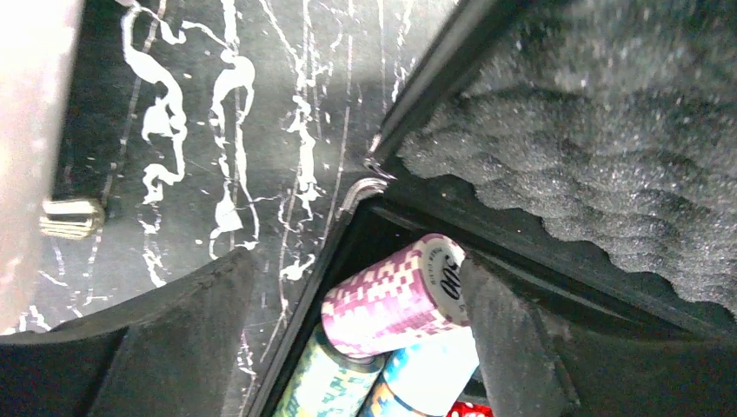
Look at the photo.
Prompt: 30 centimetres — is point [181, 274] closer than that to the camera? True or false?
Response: True

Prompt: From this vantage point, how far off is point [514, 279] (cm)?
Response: Around 10.7 centimetres

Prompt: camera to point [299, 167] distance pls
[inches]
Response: Around 8.0 inches

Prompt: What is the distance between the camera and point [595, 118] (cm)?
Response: Around 7.6 centimetres

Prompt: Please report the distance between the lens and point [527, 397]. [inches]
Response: Around 3.5 inches

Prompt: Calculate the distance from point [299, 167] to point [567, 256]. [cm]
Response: Around 13.9 centimetres

